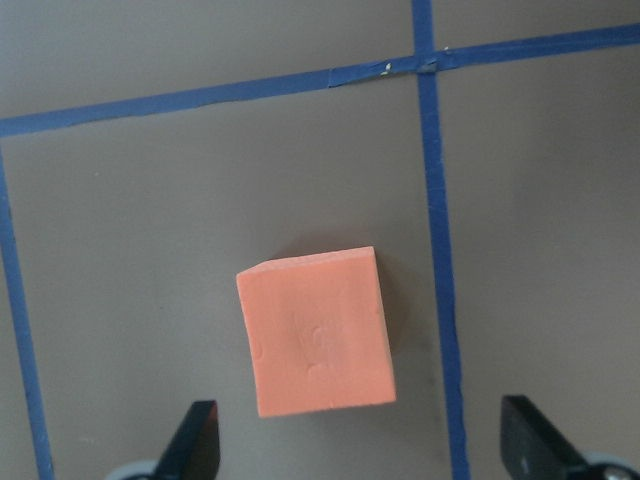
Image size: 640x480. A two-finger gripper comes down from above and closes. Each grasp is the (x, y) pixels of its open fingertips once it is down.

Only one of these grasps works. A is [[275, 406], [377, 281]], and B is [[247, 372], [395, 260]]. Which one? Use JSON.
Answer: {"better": "B", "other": "finger_hits_object"}

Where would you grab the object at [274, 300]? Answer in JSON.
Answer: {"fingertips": [[241, 331], [406, 307]]}

